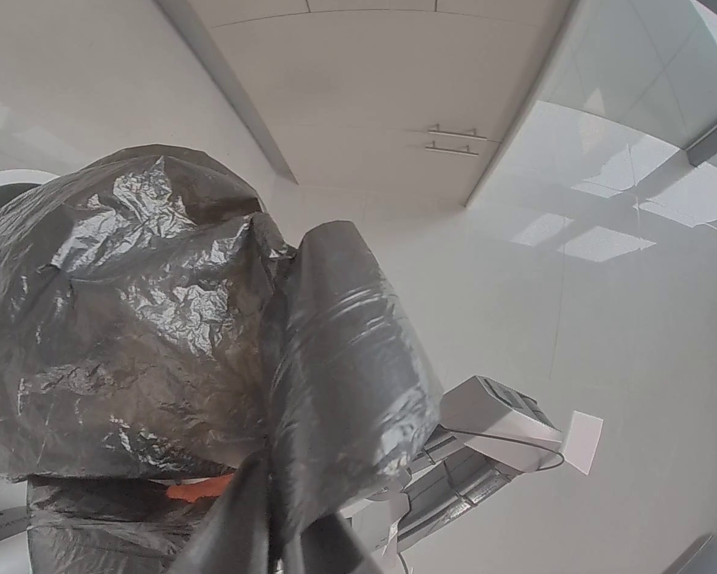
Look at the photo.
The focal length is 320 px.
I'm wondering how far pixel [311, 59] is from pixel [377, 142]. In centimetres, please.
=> 33.4 cm
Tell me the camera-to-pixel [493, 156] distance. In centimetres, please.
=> 84.9 cm
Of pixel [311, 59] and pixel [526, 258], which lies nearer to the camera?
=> pixel [311, 59]
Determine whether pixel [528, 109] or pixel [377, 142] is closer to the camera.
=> pixel [528, 109]
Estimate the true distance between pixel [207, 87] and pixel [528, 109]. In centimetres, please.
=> 80.0 cm
